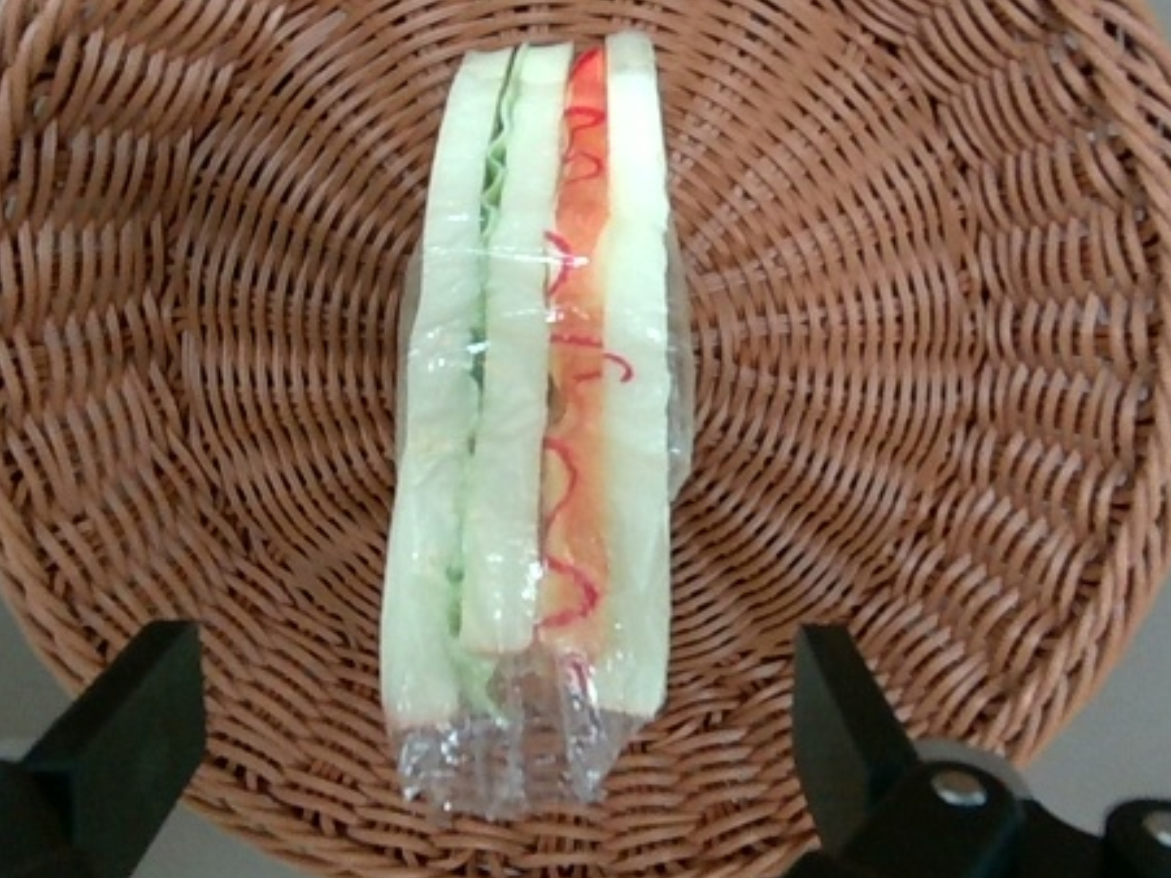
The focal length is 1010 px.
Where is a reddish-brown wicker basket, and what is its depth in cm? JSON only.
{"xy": [136, 201], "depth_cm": 25.6}
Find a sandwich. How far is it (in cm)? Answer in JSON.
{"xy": [536, 435], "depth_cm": 18.1}
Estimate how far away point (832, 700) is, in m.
0.124
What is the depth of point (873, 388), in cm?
26.5
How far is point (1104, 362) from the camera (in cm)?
23.6
